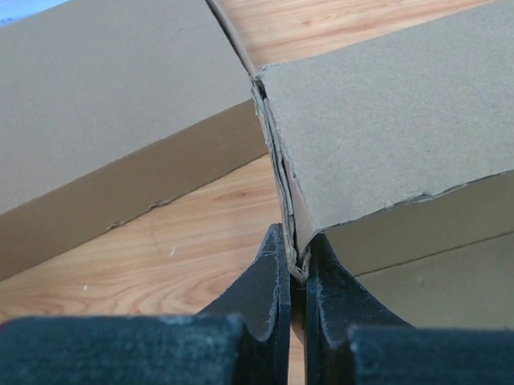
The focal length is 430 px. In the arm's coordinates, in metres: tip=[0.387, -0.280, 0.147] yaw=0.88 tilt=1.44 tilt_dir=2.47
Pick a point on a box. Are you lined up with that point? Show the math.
Box: pixel (63, 122)
Where the gripper would land if it went straight down: (299, 235)
Gap right in the picture ≈ -0.170 m
Gap up in the picture ≈ 0.122 m
Picture right, in the arm's axes = (cos(yaw), sin(yaw)) = (cos(0.88), sin(0.88)) = (0.637, 0.771)
Picture up, in the arm's axes = (-sin(yaw), cos(yaw)) = (-0.771, 0.637)
Move = gap right · picture right + gap up · picture up = -0.170 · (0.637, 0.771) + 0.122 · (-0.771, 0.637) = (-0.202, -0.053) m
Target = tip + move = (0.387, -0.280) + (-0.202, -0.053) = (0.185, -0.333) m
Distance to move = √((-0.202)² + (-0.053)²) = 0.209 m
Lined up (within 0.02 m)? 0.209 ≥ 0.02, so no
